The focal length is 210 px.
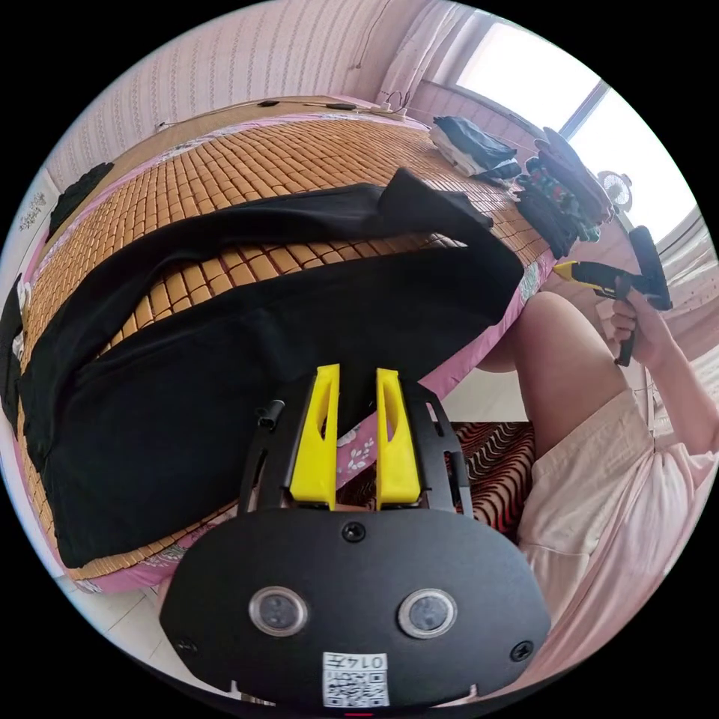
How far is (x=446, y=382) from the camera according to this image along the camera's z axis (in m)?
0.24

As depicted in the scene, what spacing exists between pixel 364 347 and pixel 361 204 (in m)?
0.25

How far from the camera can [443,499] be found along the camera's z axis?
2.28 inches

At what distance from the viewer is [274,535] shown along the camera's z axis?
1.68 inches

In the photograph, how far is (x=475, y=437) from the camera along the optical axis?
1.126 feet

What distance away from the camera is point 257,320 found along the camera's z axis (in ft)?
0.60

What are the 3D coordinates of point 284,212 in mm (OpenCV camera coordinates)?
(-90, -184, 202)

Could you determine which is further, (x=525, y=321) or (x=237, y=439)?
(x=525, y=321)

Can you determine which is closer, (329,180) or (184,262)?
(184,262)

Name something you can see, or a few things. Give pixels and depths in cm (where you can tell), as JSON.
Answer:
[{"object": "small fan", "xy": [615, 183]}, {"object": "black long pants", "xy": [247, 359], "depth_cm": 17.2}, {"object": "bamboo mat", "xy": [247, 164]}]

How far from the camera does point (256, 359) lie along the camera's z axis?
0.17 m

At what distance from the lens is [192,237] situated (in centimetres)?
16.9

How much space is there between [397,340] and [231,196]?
358mm

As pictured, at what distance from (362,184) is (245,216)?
0.23 meters

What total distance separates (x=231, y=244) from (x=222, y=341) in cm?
13.7

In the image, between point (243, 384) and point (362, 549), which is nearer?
point (362, 549)

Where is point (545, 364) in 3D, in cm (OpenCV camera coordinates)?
(31.6, -0.4, 27.8)

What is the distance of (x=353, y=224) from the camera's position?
246 millimetres
